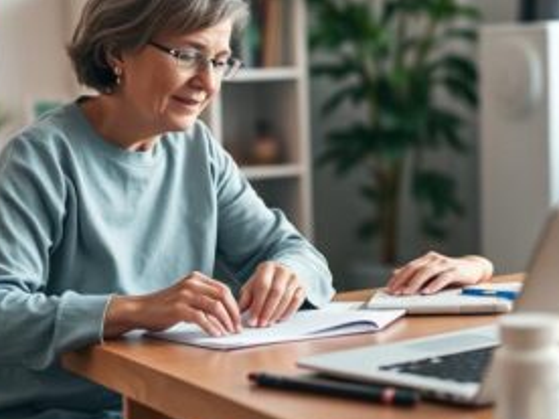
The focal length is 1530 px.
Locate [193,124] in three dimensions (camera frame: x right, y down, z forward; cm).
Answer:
(-13, -12, 222)

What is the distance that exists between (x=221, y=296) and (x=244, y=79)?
318 cm

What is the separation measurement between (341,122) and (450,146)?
1.31 feet

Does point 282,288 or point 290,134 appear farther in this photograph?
point 290,134

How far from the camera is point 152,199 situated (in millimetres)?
2185

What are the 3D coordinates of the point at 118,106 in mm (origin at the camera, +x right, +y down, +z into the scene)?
(-227, -146, 2151)

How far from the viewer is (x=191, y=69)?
6.94 ft

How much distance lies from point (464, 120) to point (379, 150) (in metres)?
0.47

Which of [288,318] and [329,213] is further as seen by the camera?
[329,213]

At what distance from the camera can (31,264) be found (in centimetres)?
196

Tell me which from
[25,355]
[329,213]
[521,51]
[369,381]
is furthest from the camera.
[329,213]

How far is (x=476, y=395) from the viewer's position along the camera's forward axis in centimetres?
143

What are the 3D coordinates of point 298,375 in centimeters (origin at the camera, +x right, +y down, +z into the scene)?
(2, 17, 158)

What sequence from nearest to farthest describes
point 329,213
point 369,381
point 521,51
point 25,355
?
point 369,381
point 25,355
point 521,51
point 329,213

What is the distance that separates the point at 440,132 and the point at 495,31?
72 cm

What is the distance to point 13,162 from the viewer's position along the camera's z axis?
201cm

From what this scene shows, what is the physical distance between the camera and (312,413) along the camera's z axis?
1435mm

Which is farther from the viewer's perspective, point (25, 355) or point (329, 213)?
point (329, 213)

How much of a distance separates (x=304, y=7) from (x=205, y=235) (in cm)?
288

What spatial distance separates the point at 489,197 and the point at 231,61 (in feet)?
8.25

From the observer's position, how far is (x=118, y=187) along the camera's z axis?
2.14m

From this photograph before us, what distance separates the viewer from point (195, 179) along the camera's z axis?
2263 mm

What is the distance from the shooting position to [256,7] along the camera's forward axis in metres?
4.92
